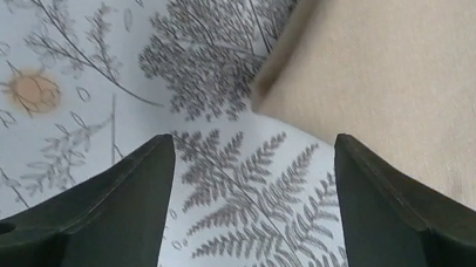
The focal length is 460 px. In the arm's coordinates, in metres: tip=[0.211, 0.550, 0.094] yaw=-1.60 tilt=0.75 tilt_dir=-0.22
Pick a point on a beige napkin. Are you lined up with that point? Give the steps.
Beige napkin: at (459, 34)
Spot straight below the gripper: (228, 105)
Offset right in the image ~ 0.115 m
Offset up in the image ~ 0.033 m
Image right, in the arm's axes = (cos(yaw), sin(yaw)) = (cos(-1.60), sin(-1.60)) = (-0.029, -1.000)
Image up, in the arm's axes = (-sin(yaw), cos(yaw)) = (1.000, -0.029)
Move = offset right * image right + offset up * image up = 0.115 * (-0.029, -1.000) + 0.033 * (1.000, -0.029) = (0.030, -0.116) m
Goal = tip + move = (0.211, 0.550) + (0.030, -0.116) = (0.241, 0.434) m
Distance to move = sqrt(0.030**2 + (-0.116)**2) = 0.120 m
Lined up (within 0.02 m)? 0.120 >= 0.02, so no
